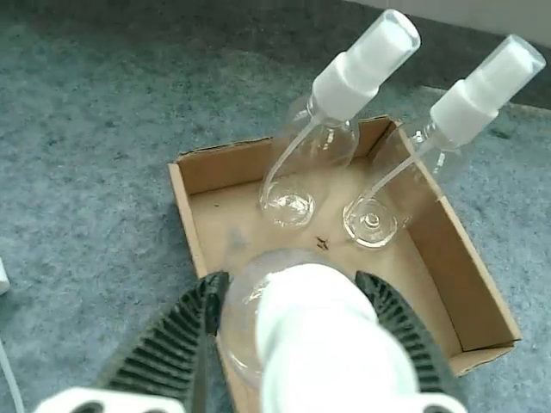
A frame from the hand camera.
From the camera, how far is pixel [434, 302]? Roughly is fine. 25 cm, roughly.
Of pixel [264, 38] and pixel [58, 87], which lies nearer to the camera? Pixel [58, 87], I think.
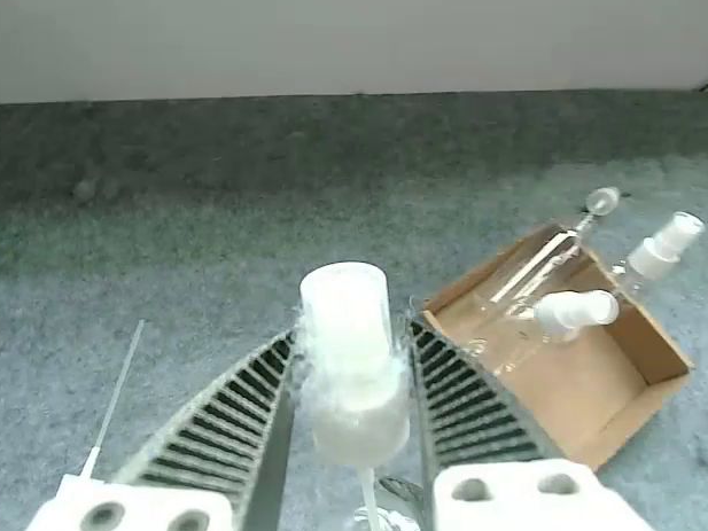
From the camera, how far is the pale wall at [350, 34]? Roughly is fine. 43 cm, roughly.
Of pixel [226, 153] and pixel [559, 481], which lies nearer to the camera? Pixel [559, 481], I think.
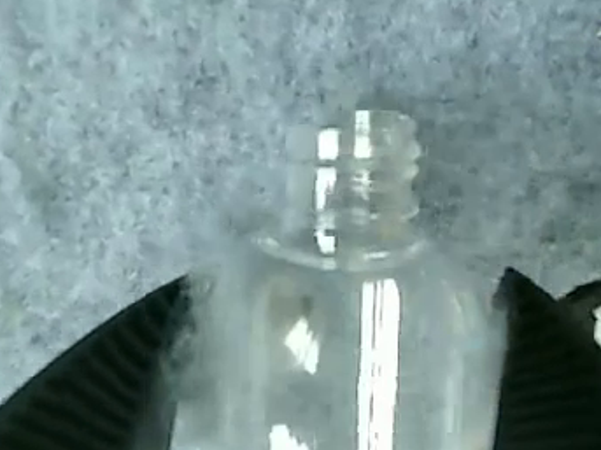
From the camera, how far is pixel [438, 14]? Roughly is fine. 11 cm, roughly.
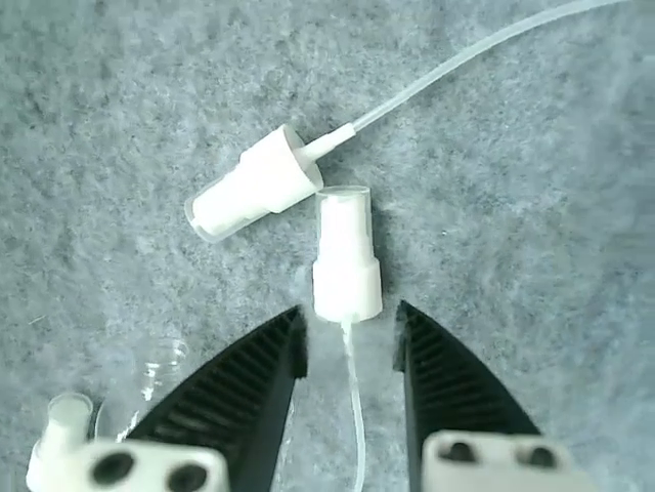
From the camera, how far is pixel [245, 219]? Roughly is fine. 15 cm, roughly.
